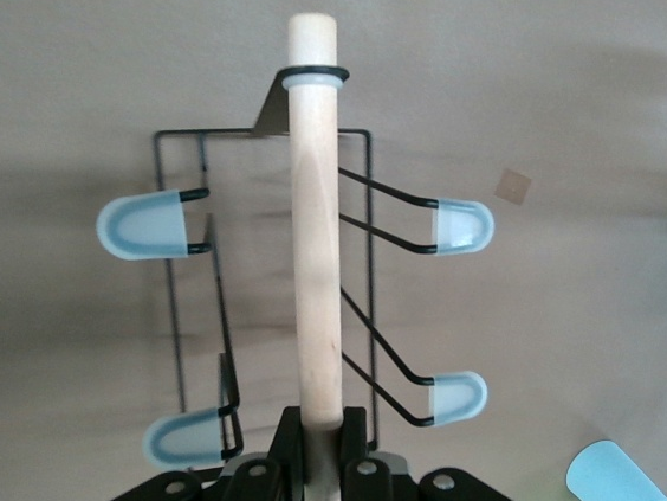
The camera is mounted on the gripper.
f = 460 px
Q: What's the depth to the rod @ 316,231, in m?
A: 0.126 m
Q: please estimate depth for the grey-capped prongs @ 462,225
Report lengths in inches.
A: 6.4 in
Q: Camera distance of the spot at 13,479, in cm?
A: 33.4 cm
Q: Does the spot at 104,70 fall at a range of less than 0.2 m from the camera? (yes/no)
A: no
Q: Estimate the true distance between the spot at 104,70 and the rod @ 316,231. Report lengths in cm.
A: 22.3 cm
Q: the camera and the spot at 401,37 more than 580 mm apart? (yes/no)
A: no
